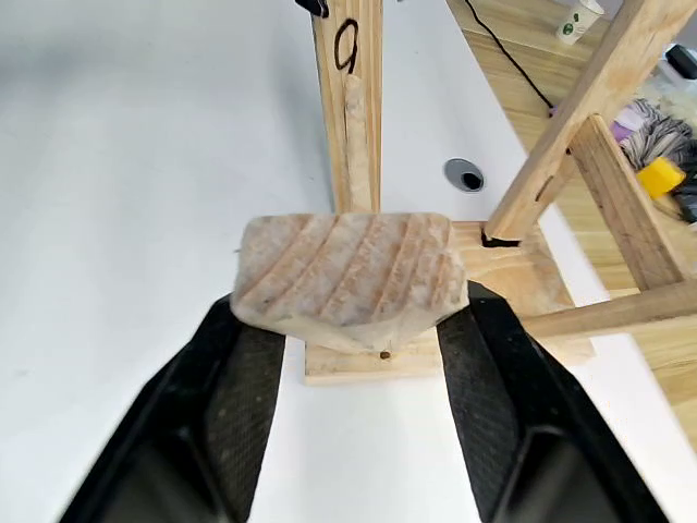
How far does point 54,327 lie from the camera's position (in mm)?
236

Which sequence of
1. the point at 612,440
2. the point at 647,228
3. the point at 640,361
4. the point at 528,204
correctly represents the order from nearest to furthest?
the point at 612,440 → the point at 647,228 → the point at 528,204 → the point at 640,361

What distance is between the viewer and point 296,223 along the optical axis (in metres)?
0.075

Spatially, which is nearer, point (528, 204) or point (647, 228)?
point (647, 228)

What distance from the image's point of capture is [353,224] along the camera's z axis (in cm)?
7.5

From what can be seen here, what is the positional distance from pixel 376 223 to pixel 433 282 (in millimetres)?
19

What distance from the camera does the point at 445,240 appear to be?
0.073 m

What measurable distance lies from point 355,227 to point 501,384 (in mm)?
43

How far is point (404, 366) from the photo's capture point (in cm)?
24.3

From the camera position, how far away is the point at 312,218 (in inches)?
3.00

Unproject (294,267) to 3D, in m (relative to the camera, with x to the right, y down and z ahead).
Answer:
(-0.013, -0.001, 0.069)

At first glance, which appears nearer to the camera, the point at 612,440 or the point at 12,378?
the point at 612,440

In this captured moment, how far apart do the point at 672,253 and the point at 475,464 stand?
0.171m

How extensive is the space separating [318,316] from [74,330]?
0.264 meters

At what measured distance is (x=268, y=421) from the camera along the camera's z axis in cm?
7.7

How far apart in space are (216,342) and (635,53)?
25.4 cm

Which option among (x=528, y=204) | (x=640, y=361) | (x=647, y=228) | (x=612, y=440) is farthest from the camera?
(x=640, y=361)

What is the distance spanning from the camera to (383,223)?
7.5cm

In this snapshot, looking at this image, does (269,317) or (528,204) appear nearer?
(269,317)

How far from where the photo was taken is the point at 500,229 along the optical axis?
0.945 feet

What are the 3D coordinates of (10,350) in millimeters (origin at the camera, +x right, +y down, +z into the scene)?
(-236, 52, 223)

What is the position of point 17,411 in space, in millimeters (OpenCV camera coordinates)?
(-217, 88, 209)

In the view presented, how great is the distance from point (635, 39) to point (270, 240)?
22.8 cm
